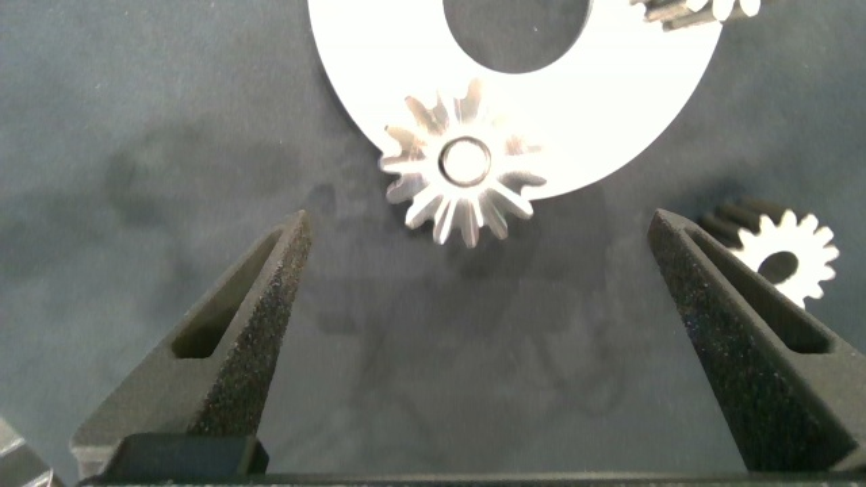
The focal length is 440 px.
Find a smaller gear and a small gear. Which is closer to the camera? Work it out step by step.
Smaller gear: at (777, 241), depth ≈ 15.2 cm
Small gear: at (464, 163), depth ≈ 12.7 cm
Depths: 12.7 < 15.2
Closer: small gear
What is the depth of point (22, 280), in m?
0.182
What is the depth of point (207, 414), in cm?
6.8
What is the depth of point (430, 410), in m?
0.204
